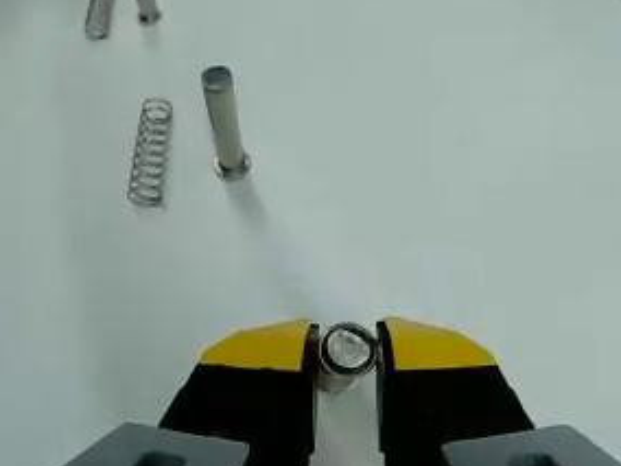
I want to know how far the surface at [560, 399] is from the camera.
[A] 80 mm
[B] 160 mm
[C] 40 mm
B
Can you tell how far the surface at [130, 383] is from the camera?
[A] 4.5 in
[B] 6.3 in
B
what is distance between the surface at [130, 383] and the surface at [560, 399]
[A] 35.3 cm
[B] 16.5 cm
B
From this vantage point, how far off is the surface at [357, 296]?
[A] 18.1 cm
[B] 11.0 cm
A
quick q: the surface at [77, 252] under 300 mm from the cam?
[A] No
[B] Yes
B
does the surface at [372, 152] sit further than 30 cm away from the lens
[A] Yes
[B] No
B
